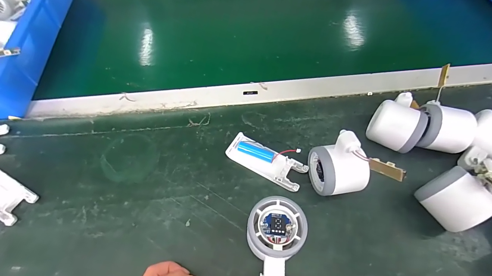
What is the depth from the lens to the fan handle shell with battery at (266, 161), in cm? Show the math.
Edge pixels: (227, 148), (299, 185)
Real span parallel to the image plane ≈ 10.9 cm
Apparent span = √((299 - 227)² + (185 - 148)²) = 81 px
Focal length ≈ 250 px
Distance = focal length × real span / apparent span = 250 × 10.9 / 81 = 33.6 cm
